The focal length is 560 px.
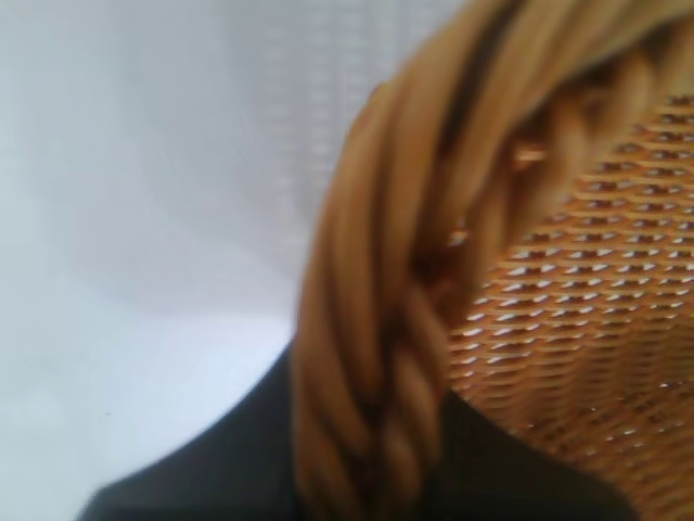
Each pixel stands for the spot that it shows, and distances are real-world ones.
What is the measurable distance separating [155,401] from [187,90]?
0.384 feet

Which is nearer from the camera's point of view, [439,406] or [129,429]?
[439,406]

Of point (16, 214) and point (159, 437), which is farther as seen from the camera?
point (159, 437)

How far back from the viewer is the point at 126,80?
172 mm

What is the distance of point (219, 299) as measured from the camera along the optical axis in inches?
8.26

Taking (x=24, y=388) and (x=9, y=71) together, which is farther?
(x=24, y=388)

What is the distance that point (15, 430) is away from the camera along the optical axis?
0.655 feet

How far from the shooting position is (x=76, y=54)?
16.5 cm

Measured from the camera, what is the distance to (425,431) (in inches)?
2.97

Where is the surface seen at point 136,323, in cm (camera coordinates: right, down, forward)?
(-7.8, 2.8, 20.2)

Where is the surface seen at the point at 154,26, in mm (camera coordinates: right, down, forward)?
(-60, -66, 169)

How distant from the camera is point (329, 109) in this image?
199mm

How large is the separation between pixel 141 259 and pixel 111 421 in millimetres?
66

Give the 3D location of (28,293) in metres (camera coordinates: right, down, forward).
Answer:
(-0.106, 0.016, 0.184)

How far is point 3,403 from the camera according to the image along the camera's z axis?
195mm

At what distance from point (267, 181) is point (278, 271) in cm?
3.6

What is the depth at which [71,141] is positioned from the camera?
6.80 inches

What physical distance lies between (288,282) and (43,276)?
8.3 cm

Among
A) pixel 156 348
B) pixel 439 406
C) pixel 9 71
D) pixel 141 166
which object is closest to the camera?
pixel 439 406

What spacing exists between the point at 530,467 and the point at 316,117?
0.155 metres

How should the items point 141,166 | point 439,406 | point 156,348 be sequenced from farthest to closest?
1. point 156,348
2. point 141,166
3. point 439,406

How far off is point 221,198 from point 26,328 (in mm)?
77

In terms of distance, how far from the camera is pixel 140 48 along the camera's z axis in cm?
17.0
